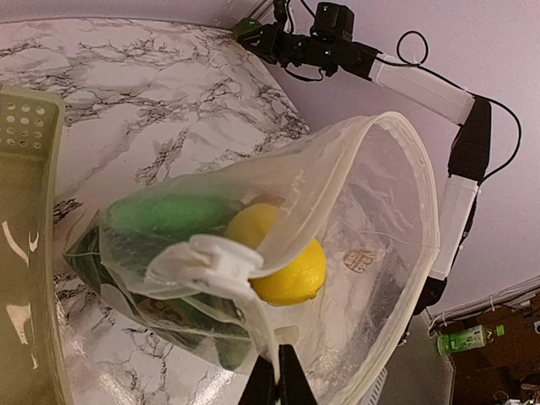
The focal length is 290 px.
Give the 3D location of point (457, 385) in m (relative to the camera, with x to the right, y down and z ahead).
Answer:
(1.772, 1.719, 2.008)

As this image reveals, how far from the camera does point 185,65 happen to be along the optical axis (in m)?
0.454

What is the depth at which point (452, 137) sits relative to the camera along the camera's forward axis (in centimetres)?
55.4

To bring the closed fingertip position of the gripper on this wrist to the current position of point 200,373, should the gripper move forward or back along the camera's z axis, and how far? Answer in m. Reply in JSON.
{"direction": "forward", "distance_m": 0.162}

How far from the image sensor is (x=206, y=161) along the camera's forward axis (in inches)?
15.53

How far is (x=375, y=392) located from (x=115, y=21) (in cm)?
81.0

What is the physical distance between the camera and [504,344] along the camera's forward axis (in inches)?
65.47

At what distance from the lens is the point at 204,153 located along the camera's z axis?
1.306 feet

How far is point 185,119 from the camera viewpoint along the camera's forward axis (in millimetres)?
400

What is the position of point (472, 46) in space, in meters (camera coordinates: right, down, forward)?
(0.430, -0.352, 0.451)

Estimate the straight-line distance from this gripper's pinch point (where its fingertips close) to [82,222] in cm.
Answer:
24.5

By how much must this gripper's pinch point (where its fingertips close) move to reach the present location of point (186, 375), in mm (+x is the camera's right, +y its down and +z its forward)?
(-91, 115, 151)

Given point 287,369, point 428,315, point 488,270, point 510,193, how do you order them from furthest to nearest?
1. point 428,315
2. point 488,270
3. point 510,193
4. point 287,369

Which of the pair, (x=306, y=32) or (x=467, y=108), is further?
(x=306, y=32)

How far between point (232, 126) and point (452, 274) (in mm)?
673

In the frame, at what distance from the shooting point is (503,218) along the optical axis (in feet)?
1.794

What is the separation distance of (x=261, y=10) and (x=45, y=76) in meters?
0.587

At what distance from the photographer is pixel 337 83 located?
2.092 feet

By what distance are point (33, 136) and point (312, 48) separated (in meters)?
0.458

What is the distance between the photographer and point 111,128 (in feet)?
0.997

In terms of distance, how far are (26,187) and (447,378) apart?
107.1cm

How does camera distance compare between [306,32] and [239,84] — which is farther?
[306,32]

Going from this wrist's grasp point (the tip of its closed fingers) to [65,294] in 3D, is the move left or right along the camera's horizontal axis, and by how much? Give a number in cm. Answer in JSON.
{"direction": "left", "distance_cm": 18.9}

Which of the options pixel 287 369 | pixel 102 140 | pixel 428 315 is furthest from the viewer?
pixel 428 315

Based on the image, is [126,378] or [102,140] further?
[102,140]

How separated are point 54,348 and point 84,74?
341 mm

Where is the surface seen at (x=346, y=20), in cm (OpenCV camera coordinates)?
(12.8, -33.8, 42.8)
